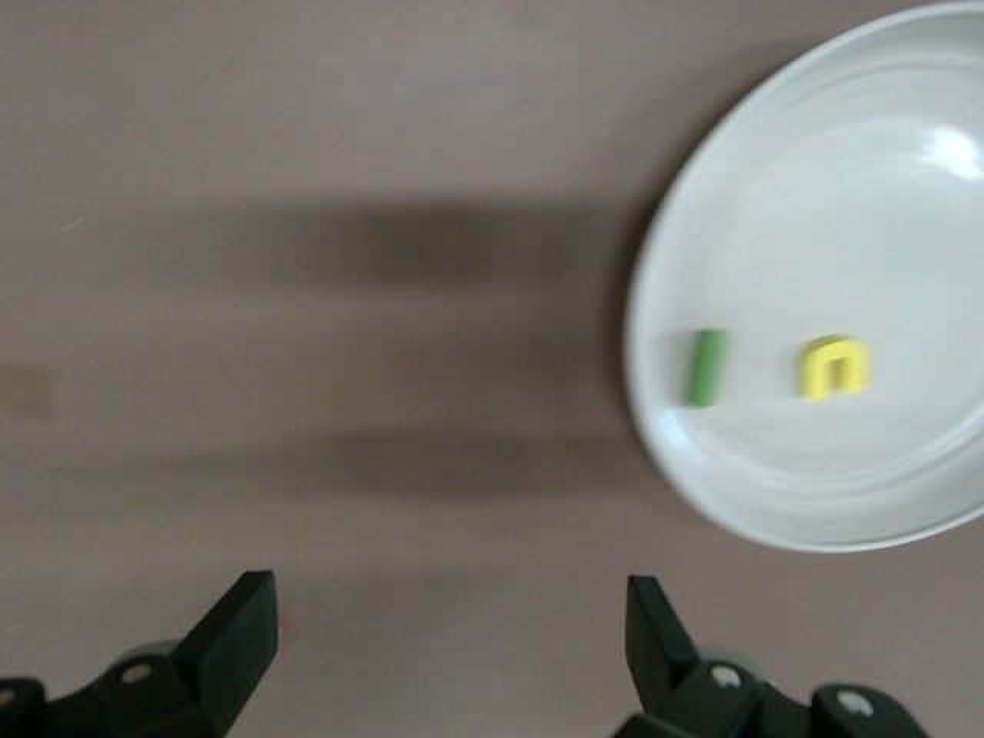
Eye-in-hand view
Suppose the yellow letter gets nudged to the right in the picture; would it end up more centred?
no

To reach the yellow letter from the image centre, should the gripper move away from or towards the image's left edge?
away from

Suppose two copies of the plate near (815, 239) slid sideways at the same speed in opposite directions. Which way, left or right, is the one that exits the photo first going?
right

